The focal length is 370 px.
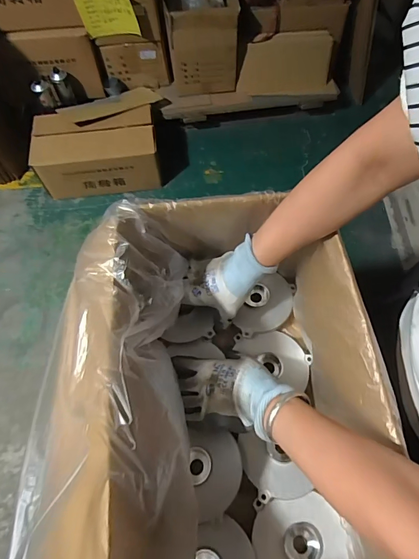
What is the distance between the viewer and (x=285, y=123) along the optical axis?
5.345 ft

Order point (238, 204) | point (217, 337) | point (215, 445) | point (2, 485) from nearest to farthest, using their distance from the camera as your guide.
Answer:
point (238, 204) → point (215, 445) → point (217, 337) → point (2, 485)

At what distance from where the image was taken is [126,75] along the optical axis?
57.57 inches

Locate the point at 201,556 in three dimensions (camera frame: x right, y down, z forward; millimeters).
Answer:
(-9, 317, 464)

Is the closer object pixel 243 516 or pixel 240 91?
pixel 243 516

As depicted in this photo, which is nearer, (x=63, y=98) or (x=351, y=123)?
(x=63, y=98)

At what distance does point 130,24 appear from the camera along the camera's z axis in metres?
1.254

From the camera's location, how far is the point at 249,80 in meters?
1.490

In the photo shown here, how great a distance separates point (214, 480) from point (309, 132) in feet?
5.137

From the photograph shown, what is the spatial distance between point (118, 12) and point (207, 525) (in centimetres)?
147.0

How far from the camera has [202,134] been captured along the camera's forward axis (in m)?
1.622

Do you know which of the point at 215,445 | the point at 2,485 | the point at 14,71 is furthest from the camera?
the point at 14,71

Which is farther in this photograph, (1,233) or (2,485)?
(1,233)

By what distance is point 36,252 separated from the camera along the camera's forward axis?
54.65 inches

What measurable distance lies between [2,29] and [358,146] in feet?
4.801

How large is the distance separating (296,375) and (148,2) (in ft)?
4.283

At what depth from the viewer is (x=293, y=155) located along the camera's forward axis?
1.709m

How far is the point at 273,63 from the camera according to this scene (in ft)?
4.806

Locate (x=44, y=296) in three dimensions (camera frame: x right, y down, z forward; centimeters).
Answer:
(-56.8, 4.7, 130.6)

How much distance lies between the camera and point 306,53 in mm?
1471

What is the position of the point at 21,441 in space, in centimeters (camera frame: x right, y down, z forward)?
(-54.8, 46.2, 114.9)

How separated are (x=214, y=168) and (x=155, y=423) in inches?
54.03

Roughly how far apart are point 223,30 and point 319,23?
421 mm
